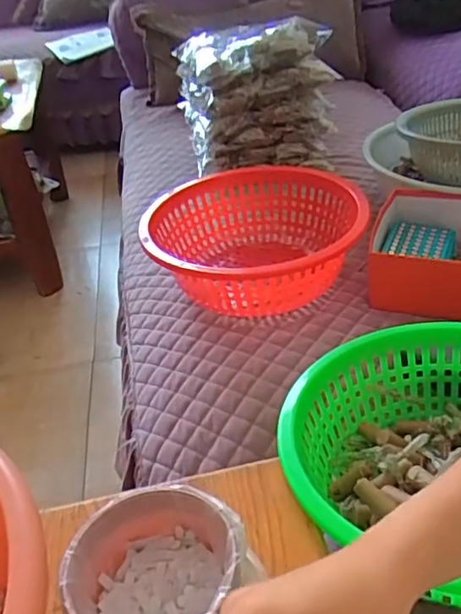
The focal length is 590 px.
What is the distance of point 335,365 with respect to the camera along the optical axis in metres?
0.640

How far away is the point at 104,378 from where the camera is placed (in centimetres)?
147.3

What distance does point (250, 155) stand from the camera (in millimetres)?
1174

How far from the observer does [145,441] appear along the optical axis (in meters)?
0.734

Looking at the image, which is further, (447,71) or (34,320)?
(34,320)

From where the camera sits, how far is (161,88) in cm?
161.2

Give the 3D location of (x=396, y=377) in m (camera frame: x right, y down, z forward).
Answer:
(0.193, 0.082, 0.681)

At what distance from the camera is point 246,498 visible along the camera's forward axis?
520 millimetres

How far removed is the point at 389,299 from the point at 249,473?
38.0cm

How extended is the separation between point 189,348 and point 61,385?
75.4 centimetres

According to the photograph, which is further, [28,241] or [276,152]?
[28,241]

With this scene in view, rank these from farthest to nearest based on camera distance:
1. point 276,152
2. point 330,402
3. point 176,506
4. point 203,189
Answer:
point 276,152, point 203,189, point 330,402, point 176,506

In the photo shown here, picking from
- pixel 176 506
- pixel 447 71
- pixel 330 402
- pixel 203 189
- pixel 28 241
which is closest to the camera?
pixel 176 506

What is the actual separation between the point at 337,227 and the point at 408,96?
28.00 inches

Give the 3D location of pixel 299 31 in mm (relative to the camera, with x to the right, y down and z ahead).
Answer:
(125, -502, 1076)

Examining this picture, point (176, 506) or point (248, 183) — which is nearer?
point (176, 506)

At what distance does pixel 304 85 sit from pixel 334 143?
193 millimetres

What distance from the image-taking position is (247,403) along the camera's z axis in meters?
0.718

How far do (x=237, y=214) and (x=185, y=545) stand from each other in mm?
640

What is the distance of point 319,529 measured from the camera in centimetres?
48.0

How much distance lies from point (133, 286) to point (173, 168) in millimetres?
406

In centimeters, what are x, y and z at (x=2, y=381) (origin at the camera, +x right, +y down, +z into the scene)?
(-56.5, 18.6, 149.8)

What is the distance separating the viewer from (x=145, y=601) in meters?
0.428
